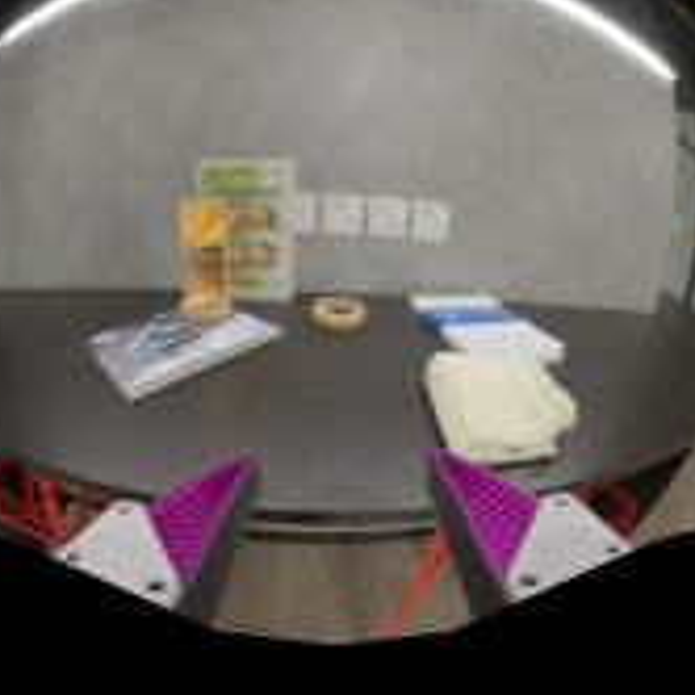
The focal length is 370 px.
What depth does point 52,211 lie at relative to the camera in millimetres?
686

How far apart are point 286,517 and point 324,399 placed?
0.194m

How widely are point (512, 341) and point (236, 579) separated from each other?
1242mm

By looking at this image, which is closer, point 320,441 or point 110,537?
point 110,537

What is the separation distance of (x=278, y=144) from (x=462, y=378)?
0.609 m

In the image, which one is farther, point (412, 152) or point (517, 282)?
point (517, 282)

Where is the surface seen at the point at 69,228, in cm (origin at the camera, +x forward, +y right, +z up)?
(71.6, -73.4, 29.5)

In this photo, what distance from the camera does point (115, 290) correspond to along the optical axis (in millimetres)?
805

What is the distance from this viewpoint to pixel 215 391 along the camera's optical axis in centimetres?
49.3

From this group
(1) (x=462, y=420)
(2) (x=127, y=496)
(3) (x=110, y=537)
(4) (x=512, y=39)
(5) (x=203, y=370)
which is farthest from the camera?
(4) (x=512, y=39)

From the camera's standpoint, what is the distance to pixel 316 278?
84.1 cm

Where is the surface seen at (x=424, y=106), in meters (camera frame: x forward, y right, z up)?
(0.676, 0.179, 0.530)

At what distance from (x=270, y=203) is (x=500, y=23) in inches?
29.80

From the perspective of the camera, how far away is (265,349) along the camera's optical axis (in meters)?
0.611

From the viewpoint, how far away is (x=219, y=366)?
551 millimetres

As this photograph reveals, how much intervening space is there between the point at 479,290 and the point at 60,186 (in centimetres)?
114.4

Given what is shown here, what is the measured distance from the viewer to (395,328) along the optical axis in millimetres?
713

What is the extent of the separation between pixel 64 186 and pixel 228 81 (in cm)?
51.1

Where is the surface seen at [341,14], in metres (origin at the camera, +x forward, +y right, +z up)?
(0.558, -0.006, 0.735)

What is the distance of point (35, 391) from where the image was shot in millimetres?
411

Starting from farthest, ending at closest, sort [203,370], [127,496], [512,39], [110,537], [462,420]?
1. [512,39]
2. [203,370]
3. [462,420]
4. [127,496]
5. [110,537]

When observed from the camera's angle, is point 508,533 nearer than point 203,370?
Yes

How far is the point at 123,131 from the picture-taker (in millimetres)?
631
